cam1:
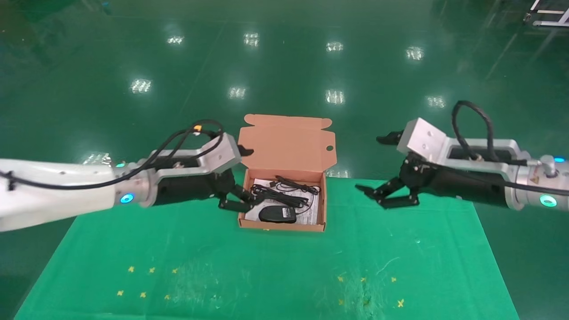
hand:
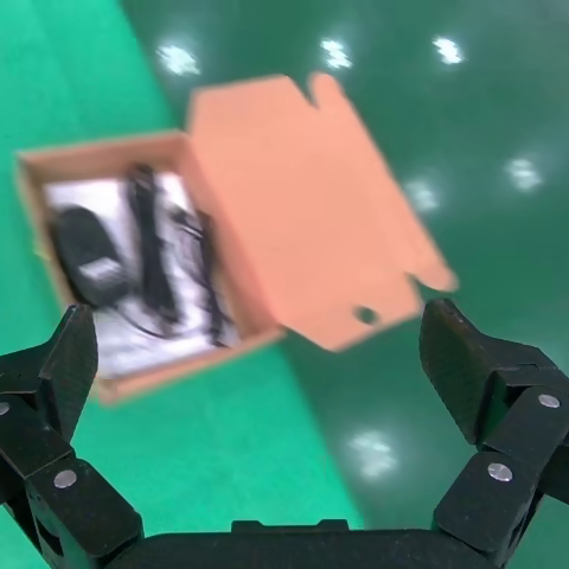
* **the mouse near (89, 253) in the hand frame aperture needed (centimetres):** 5.1
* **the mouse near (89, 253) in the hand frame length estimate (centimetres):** 10.7
